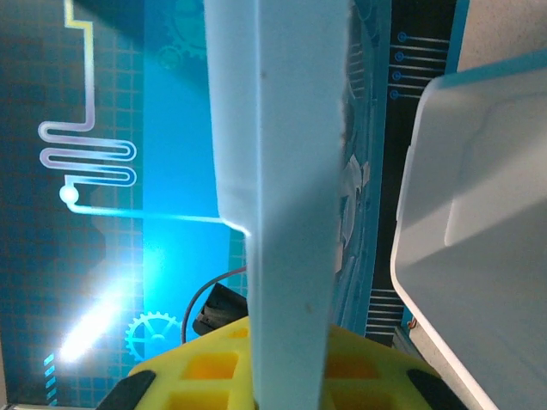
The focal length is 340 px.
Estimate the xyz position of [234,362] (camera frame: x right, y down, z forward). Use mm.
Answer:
(-8, 33, 70)

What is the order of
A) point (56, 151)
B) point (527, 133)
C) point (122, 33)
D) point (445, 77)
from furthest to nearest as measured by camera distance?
point (56, 151) → point (122, 33) → point (527, 133) → point (445, 77)

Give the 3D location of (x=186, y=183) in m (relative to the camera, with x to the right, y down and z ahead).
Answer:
(-0.184, -0.045, 0.713)

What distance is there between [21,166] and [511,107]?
2.800 feet

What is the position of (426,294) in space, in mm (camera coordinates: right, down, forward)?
(163, 96, 357)

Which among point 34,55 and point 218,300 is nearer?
point 218,300

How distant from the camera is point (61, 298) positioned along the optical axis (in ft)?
2.51

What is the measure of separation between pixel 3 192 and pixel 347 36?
0.89 m

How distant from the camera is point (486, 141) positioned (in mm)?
363

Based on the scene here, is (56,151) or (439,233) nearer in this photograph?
(439,233)

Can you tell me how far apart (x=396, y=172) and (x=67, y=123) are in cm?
69.2

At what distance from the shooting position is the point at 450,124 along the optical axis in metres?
0.36

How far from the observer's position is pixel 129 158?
0.70 m

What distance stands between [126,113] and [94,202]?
203 mm

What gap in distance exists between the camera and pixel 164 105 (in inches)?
26.82

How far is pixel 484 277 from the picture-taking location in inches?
15.12

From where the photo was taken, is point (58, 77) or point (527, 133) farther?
point (58, 77)

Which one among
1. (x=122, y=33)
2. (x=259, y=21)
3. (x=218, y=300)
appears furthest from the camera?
(x=122, y=33)

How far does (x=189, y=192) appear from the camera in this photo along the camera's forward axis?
0.72 m

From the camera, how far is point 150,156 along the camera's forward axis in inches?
27.58

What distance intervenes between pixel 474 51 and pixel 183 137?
1.820 feet

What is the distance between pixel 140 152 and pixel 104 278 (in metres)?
0.30

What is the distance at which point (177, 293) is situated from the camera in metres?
0.76
